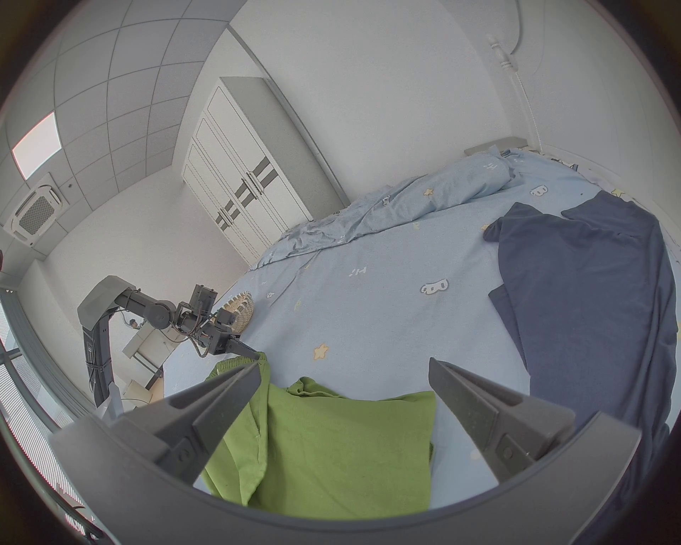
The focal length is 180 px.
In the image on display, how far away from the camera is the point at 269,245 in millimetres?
1973

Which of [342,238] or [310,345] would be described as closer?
[310,345]

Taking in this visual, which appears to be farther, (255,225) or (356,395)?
(255,225)

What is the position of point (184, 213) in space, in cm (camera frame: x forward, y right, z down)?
(242.3, -259.6, -99.5)

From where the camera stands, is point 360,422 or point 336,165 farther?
point 336,165

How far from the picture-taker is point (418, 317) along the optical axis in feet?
0.912

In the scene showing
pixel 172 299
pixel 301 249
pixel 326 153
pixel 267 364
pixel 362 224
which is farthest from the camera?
pixel 172 299

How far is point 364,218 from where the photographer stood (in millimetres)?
685

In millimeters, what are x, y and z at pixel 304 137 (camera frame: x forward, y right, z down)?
(1477, -334, -1271)

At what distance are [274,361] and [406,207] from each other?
593mm

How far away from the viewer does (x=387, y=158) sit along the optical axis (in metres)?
1.360

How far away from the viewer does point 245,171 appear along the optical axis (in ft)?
4.589

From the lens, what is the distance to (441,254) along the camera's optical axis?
0.363 meters

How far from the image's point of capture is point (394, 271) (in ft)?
1.344

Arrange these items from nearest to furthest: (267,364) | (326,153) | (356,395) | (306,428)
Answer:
(306,428)
(356,395)
(267,364)
(326,153)

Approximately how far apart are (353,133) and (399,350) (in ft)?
5.538

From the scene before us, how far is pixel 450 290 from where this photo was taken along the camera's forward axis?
28.2 cm

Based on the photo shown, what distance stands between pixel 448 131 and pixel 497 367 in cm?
156.4

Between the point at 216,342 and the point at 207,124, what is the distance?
78.05 inches

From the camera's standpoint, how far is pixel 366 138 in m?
1.319

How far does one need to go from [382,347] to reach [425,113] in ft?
5.199

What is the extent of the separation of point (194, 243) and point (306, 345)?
3.243 metres

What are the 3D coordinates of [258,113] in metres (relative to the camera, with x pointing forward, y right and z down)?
(1.128, -0.666, -1.306)
